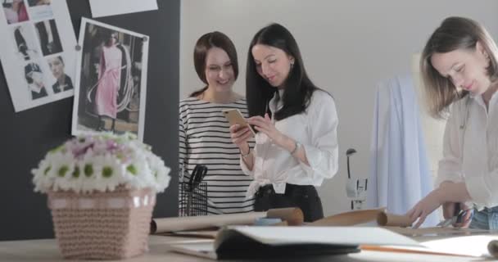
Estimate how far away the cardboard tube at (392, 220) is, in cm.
120.3
